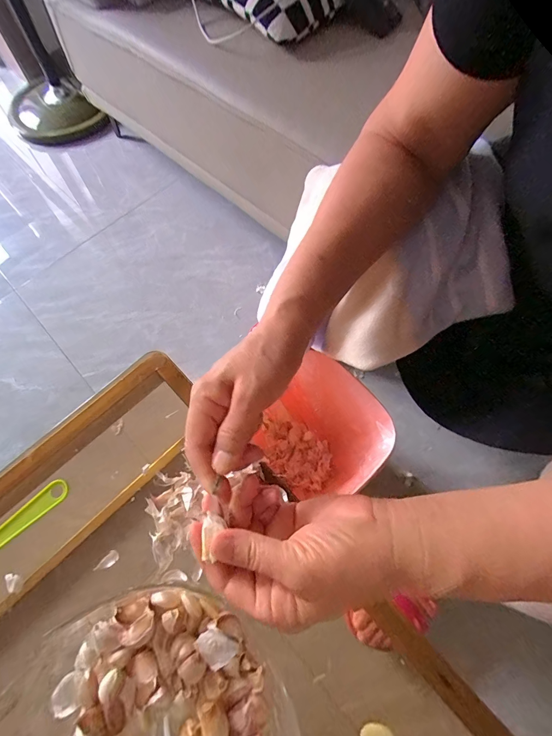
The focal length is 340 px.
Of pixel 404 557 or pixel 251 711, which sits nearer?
pixel 404 557

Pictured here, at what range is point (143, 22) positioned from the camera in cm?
63.8

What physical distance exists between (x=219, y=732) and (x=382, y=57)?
971 millimetres

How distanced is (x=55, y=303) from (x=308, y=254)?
2.802 feet

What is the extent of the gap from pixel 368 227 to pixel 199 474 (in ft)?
0.805

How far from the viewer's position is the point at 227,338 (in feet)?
2.720

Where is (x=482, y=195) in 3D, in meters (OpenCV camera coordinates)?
(0.202, -0.175, 0.351)

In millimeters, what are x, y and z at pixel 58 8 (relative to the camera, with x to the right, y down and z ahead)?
(-527, -865, 685)

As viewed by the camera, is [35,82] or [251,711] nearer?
[251,711]

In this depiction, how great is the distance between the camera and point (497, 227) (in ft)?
1.179

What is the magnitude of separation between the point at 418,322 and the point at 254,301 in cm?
52.5

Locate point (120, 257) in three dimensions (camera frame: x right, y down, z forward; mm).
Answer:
(-466, -326, 920)

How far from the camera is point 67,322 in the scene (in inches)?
32.51

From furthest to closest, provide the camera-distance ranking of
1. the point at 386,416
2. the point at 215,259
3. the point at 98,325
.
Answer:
the point at 215,259 > the point at 98,325 > the point at 386,416

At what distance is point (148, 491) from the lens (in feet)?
2.275

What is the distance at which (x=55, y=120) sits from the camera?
1.067 m

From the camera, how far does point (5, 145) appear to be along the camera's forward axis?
113.9 cm

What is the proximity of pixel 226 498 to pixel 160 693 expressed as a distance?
0.536ft

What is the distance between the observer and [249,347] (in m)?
0.247

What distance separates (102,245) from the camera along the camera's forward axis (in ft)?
3.024

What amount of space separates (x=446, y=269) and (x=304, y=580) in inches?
13.17

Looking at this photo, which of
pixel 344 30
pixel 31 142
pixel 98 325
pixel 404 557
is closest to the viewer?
pixel 404 557
